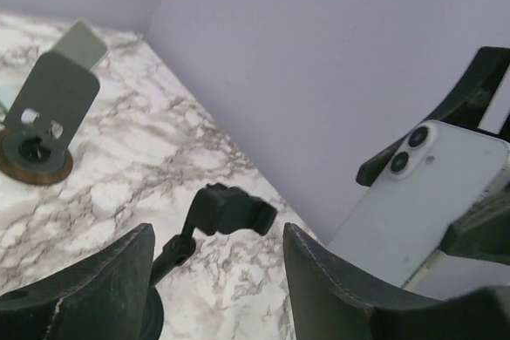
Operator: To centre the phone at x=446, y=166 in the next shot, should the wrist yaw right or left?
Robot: right
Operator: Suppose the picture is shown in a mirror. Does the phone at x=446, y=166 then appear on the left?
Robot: yes
